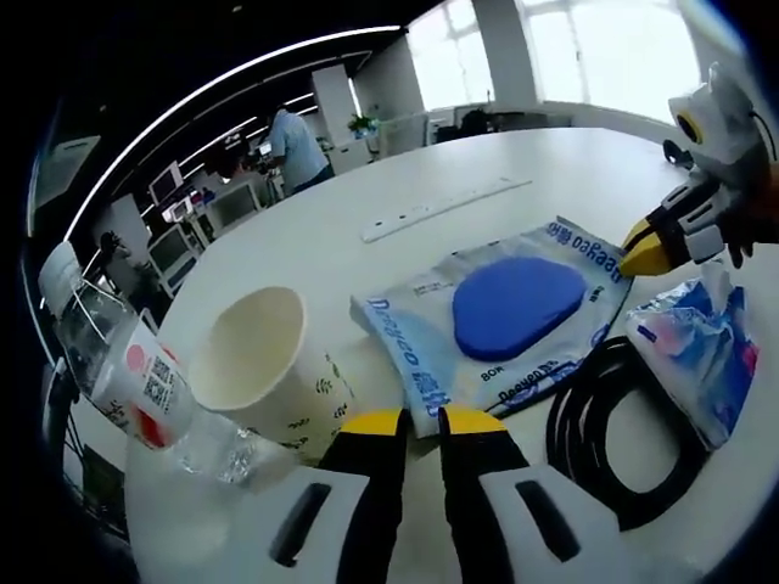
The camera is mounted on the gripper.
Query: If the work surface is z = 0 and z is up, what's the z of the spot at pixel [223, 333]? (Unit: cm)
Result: 7.5 cm
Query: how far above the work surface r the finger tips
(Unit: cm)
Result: 1.8 cm
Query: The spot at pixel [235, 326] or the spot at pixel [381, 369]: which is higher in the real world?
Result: The spot at pixel [235, 326]
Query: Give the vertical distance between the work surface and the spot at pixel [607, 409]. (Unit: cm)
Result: 0.0 cm
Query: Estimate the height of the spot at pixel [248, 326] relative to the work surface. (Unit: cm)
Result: 7.0 cm
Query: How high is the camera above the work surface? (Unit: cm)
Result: 13.5 cm
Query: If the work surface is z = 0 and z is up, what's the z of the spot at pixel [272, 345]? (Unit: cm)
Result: 5.5 cm
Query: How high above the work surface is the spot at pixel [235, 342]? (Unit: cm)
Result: 6.8 cm
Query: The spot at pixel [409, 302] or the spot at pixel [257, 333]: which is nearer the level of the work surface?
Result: The spot at pixel [409, 302]
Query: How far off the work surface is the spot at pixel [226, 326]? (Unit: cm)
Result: 7.6 cm
